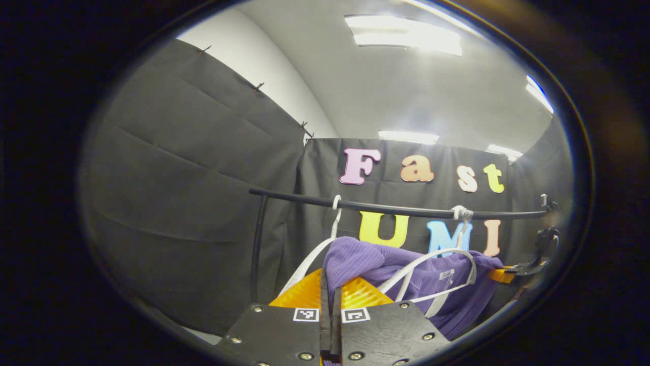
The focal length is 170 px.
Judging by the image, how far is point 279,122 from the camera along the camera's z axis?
106.9 cm

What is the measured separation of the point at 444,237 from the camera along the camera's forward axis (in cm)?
71.6

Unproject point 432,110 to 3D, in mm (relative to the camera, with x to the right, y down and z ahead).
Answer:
(1489, -1195, 1640)

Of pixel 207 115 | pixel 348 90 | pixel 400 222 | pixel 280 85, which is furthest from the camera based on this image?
pixel 348 90

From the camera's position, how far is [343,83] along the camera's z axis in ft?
5.270

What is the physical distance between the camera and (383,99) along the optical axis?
5.799 feet

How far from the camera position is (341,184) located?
107.8 cm

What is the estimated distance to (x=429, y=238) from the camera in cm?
77.0

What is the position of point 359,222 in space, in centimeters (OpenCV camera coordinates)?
(20.9, 25.2, 95.7)

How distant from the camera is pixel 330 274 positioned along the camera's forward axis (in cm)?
10.8

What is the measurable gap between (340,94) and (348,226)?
1.860m

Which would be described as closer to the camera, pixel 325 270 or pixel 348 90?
pixel 325 270

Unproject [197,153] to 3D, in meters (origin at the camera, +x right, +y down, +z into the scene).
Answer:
(-0.612, -0.179, 0.583)

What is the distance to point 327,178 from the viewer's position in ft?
3.622

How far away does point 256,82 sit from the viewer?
89.4 centimetres

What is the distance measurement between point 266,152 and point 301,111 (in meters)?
0.875

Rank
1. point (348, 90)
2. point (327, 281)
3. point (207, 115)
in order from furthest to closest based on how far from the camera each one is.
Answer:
point (348, 90)
point (207, 115)
point (327, 281)

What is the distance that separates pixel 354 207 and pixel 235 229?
2.325 feet

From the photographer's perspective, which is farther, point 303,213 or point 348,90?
point 348,90

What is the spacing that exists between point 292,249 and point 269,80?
148.3cm

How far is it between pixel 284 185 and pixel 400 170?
79.6 centimetres

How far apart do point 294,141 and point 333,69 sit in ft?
3.879

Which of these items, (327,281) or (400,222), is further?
(400,222)
